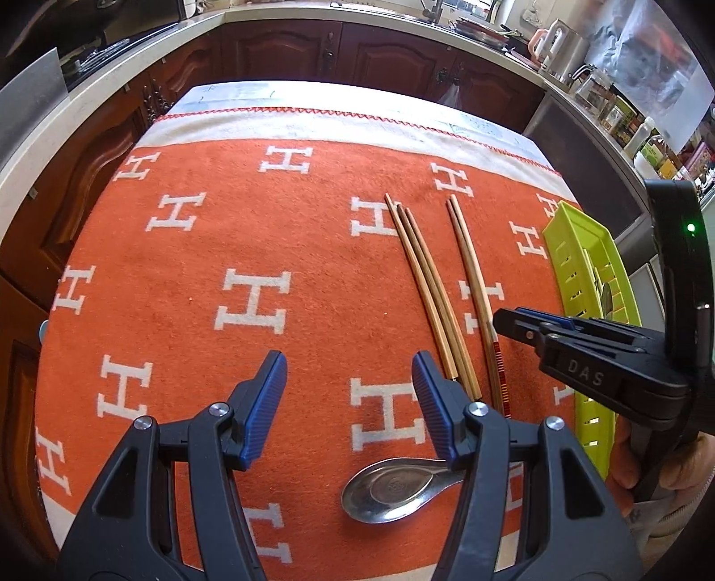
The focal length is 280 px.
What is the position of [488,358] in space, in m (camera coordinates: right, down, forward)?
(0.101, 0.057, 0.178)

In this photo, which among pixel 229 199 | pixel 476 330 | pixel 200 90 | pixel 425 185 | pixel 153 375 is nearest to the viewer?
pixel 153 375

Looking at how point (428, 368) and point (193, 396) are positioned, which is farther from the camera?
point (193, 396)

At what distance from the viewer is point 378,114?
0.324 meters

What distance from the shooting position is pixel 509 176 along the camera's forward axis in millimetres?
309

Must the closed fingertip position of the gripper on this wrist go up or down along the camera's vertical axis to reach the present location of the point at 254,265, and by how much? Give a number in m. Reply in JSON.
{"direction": "up", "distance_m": 0.046}

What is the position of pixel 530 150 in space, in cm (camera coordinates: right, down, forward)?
(34.1, -24.6, 39.5)

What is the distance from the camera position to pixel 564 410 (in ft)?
0.541

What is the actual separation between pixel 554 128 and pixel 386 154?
0.848m

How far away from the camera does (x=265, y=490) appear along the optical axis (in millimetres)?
117

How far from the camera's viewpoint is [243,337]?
0.526 ft

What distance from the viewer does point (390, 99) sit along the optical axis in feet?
1.190

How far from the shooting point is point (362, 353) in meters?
0.169

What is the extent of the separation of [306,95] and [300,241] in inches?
10.70

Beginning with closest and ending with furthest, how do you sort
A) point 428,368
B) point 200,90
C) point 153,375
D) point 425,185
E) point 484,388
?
point 428,368, point 153,375, point 484,388, point 425,185, point 200,90

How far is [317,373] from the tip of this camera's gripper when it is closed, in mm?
39

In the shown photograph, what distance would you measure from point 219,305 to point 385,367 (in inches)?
4.51

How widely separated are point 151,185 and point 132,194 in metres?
0.023

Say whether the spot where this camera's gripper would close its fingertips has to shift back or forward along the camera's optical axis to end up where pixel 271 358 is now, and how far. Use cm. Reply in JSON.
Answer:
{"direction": "back", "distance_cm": 2.0}

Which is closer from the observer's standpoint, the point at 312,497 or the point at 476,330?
the point at 312,497

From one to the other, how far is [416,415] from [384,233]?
0.453ft

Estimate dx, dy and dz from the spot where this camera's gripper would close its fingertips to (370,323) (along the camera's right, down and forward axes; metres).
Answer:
(0.013, -0.007, 0.049)

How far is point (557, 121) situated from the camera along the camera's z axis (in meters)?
0.611

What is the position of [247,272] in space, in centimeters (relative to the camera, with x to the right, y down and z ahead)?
(-7.1, -0.6, 18.2)

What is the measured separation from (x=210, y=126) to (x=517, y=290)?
37.3cm

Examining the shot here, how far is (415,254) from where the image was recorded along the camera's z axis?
211 mm

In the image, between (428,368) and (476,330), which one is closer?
(428,368)
